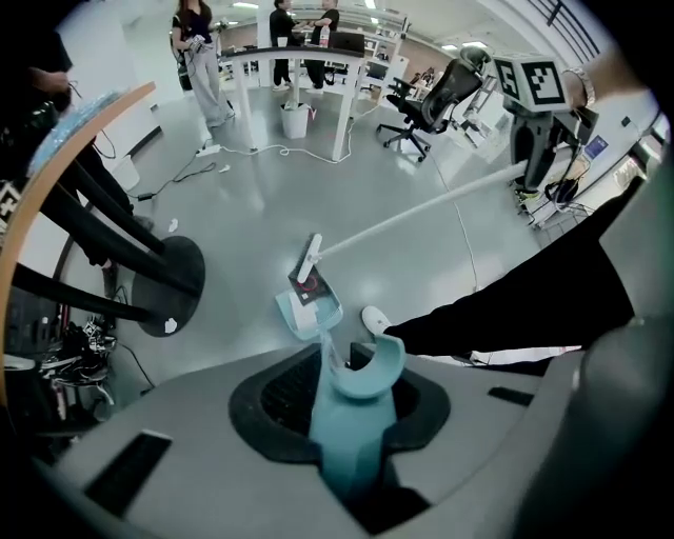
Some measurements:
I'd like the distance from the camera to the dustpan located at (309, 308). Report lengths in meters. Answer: 0.728 m
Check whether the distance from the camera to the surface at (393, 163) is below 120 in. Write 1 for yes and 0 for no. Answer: 1
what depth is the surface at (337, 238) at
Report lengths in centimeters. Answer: 89.1 cm
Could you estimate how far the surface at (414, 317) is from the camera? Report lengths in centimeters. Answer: 80.2 cm
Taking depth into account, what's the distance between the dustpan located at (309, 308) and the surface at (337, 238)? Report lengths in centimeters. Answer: 41.9 cm
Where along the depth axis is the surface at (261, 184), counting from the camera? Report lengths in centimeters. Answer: 94.8 cm
